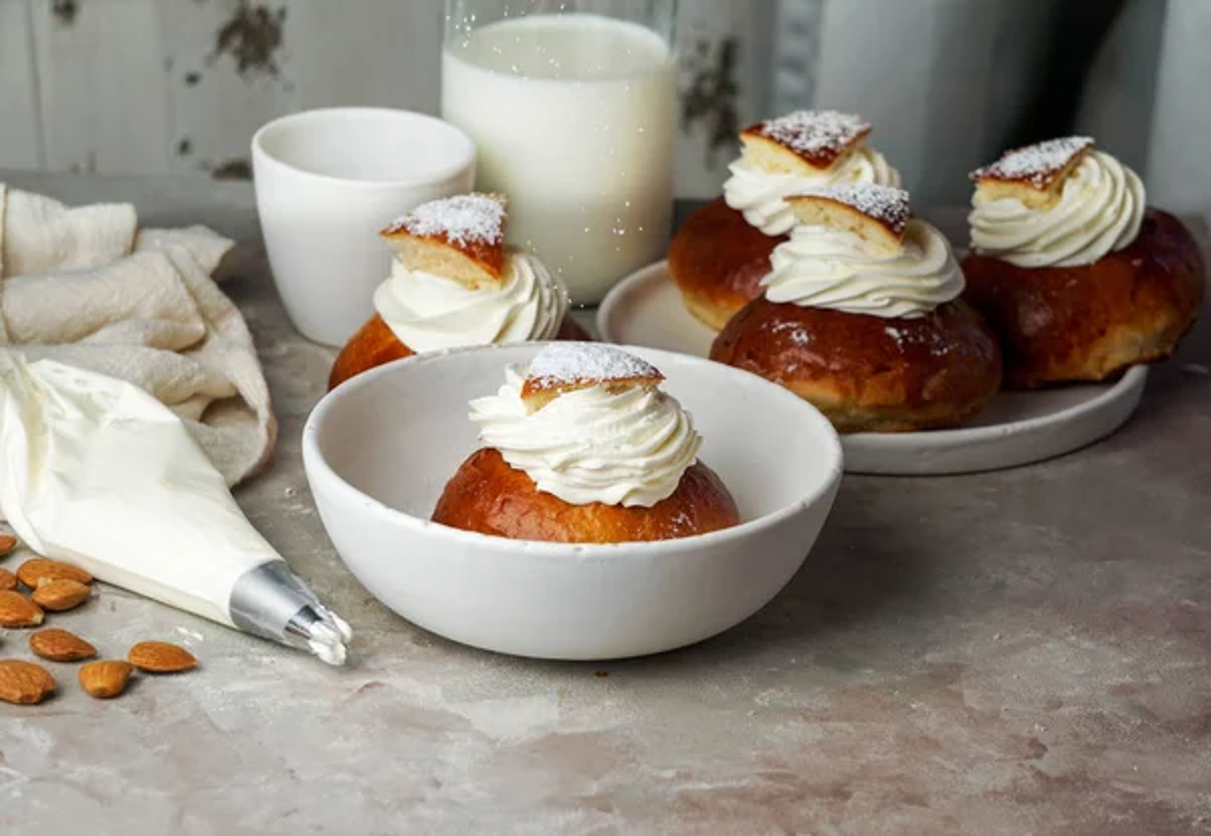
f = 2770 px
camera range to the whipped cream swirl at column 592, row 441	816 mm
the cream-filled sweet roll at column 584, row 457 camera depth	816 mm
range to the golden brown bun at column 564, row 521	816 mm
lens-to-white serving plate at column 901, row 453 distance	973 mm
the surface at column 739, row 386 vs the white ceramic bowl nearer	The white ceramic bowl
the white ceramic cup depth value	1036 mm
